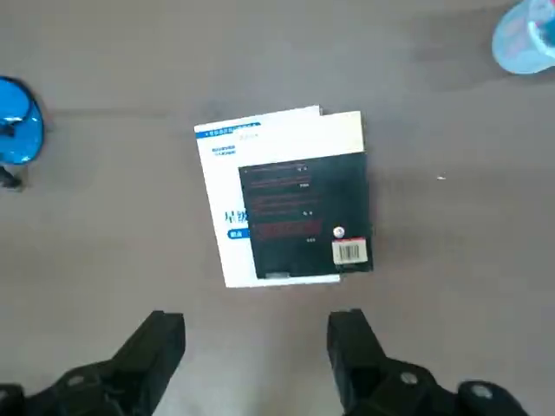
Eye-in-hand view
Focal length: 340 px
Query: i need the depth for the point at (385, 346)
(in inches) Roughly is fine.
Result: About 21 in from the camera.
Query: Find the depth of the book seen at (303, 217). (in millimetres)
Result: Close to 443 mm.
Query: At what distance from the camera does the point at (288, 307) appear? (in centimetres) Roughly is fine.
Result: 54 cm, roughly.
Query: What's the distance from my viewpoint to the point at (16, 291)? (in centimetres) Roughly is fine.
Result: That's 65 cm.
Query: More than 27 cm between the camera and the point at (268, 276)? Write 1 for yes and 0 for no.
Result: 1
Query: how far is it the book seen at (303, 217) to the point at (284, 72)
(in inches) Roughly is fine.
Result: About 8 in, straight-line.
